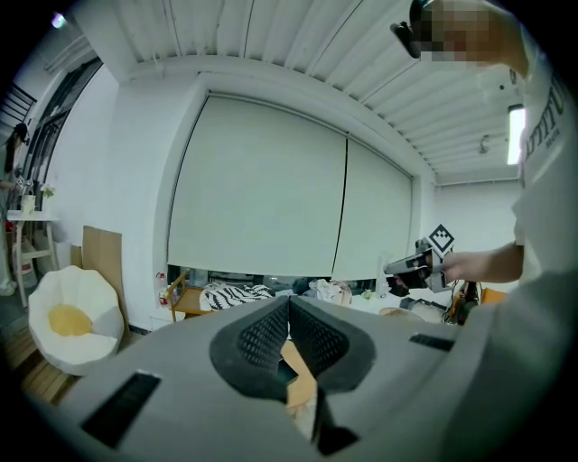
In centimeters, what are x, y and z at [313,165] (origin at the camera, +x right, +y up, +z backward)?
(25.8, 73.3, -141.6)

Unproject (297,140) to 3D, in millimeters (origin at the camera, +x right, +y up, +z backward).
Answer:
(77, 1008, -1340)

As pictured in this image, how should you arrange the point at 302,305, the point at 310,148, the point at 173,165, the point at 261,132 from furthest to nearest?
the point at 310,148, the point at 261,132, the point at 173,165, the point at 302,305

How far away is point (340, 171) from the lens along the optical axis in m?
1.539

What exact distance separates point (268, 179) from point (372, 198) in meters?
1.455

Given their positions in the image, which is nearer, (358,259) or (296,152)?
(296,152)

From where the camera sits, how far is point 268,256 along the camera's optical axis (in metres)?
1.320

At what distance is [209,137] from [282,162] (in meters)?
0.781

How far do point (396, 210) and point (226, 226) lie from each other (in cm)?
251.3

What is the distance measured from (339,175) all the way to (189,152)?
163.6 cm

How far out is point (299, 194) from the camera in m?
1.383

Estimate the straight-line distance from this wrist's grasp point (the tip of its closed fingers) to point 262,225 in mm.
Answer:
1211

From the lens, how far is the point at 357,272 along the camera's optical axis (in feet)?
5.675

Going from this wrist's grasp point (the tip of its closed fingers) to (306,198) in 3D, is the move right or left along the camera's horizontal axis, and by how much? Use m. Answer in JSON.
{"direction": "right", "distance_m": 0.162}

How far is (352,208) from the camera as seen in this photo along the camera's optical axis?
5.329 ft

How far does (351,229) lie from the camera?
1636 millimetres

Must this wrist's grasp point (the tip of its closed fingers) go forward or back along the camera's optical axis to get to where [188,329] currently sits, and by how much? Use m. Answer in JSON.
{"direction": "back", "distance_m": 0.057}

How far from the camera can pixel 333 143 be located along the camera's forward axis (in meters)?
1.488

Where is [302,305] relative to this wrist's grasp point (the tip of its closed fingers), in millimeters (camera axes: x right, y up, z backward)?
(1, -2, 15)

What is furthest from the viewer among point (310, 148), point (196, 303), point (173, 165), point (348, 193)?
point (348, 193)

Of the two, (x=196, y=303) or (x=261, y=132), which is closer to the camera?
(x=196, y=303)

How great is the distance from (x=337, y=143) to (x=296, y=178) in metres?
0.792

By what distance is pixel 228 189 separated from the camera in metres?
1.165

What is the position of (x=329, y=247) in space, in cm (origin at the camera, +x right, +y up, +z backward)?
(44.7, -18.9, -154.0)

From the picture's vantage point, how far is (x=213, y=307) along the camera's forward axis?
0.736 meters

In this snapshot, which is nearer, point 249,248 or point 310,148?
point 249,248

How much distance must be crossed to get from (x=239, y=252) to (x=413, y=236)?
292.9cm
